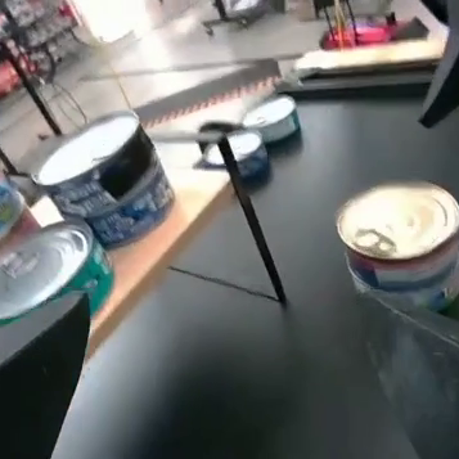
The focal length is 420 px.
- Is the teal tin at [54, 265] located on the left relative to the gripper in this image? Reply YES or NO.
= YES
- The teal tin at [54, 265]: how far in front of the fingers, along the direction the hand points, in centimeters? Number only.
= 13.7
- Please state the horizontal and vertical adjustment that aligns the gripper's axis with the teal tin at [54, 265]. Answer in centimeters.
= 9.3 left; 5.0 down
